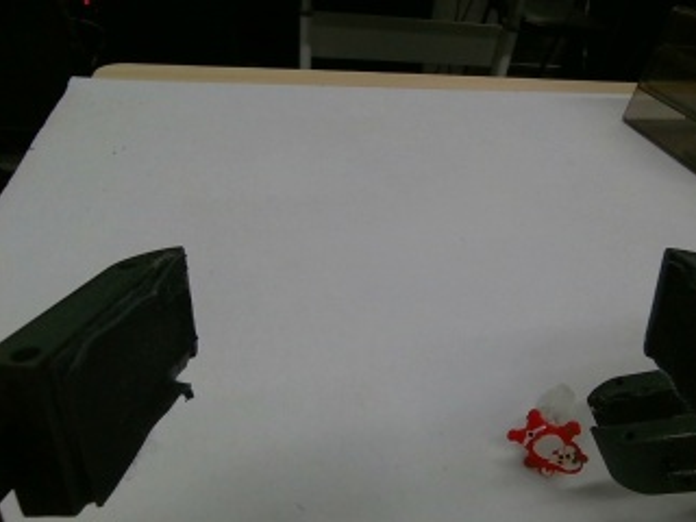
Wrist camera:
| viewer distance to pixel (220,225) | 0.251 m |
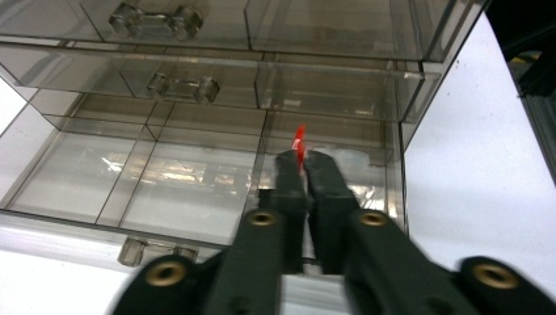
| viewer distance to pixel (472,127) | 0.184 m |
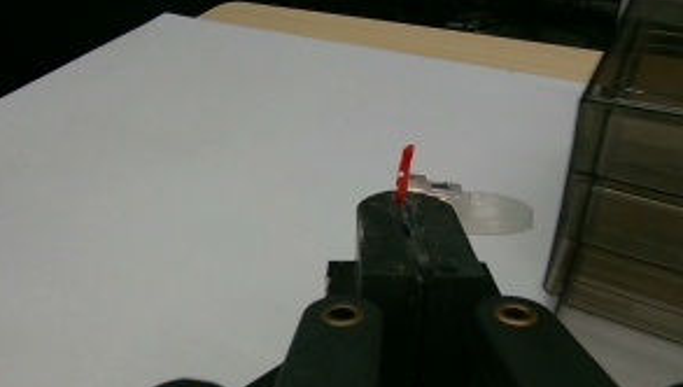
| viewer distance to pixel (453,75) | 0.393 m |
